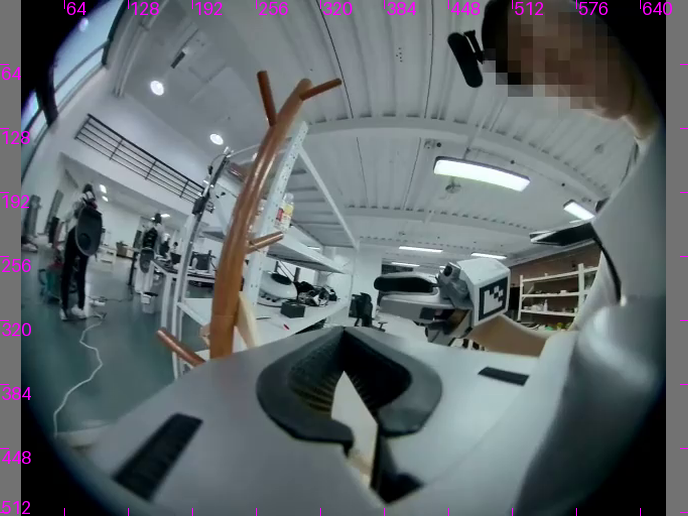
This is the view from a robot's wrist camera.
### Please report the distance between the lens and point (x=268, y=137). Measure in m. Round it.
0.2m

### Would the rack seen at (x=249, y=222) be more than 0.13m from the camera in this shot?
yes

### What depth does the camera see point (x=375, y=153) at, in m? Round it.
1.8m

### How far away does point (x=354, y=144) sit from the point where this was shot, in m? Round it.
1.7m

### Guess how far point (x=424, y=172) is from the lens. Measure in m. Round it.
1.9m

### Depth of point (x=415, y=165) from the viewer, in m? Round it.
1.8m

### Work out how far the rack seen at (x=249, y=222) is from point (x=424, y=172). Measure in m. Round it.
2.5m

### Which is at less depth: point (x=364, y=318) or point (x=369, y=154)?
point (x=369, y=154)

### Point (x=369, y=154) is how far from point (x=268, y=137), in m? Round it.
2.1m

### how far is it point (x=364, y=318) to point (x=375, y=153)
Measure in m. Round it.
2.8m

